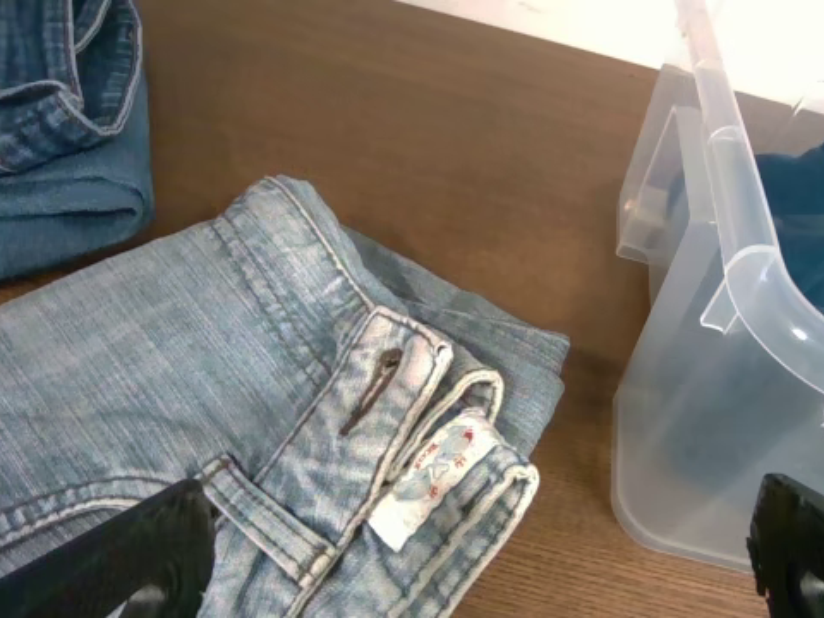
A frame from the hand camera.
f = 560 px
[request] pointing at the jeans located at (x=45, y=196): required horizontal and vertical move
[reply] left 0.187 m / up 0.012 m
[request] Sideways distance, fingertips to the container located at (x=757, y=393)?
[reply] right 0.073 m
[request] Along the approach vector, what's the offset from the TCP to the container located at (x=757, y=393)?
[reply] about 0.052 m
[request] Looking at this frame, should the TCP go left to align with the light denim located at (x=179, y=368)? Reply YES or NO.
[reply] YES
